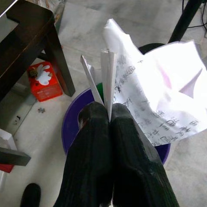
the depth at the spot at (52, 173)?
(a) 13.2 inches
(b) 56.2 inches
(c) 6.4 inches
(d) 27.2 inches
d

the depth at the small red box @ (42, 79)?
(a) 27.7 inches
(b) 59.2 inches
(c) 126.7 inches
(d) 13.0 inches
a

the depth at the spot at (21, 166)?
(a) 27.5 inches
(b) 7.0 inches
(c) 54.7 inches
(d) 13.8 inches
a

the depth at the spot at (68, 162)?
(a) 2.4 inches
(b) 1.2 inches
a

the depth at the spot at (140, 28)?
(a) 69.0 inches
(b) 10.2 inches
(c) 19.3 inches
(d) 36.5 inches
d

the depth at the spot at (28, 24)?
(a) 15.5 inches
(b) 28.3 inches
a

